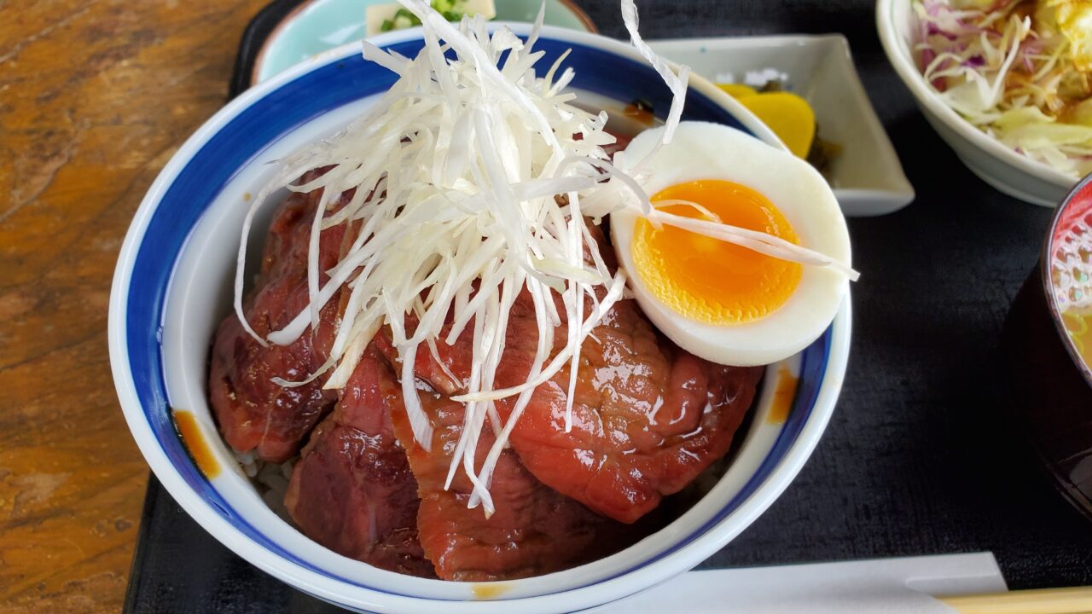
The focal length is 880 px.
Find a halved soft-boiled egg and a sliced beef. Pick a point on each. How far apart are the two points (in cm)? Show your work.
Halved soft-boiled egg: pixel (717, 270), depth ≈ 17.4 cm
Sliced beef: pixel (612, 408), depth ≈ 16.9 cm
Gap in the image plane ≈ 3.4 cm
Depth gap = 17.4 − 16.9 = 0.5 cm
Total distance = √(gap in the image plane² + depth gap²) = √(3.4² + 0.5²) = 3.4 cm
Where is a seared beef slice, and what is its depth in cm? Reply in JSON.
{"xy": [257, 362], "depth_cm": 18.0}
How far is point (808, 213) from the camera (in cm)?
18.1
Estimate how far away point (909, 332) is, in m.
0.234
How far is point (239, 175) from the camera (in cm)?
19.1
